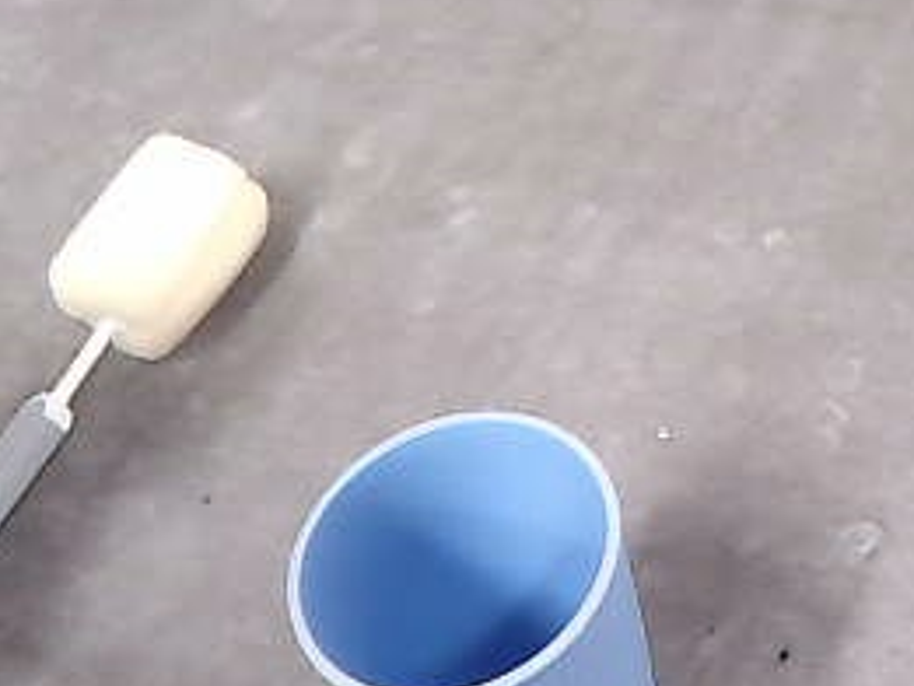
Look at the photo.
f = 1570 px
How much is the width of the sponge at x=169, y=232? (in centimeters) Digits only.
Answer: 5.4
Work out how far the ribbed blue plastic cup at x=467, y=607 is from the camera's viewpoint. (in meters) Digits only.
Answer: 0.435
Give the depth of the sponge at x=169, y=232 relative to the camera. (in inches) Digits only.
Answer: 22.1
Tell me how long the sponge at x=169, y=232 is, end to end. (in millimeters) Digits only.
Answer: 78
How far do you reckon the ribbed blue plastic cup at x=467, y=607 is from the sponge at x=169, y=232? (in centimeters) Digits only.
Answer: 21.4
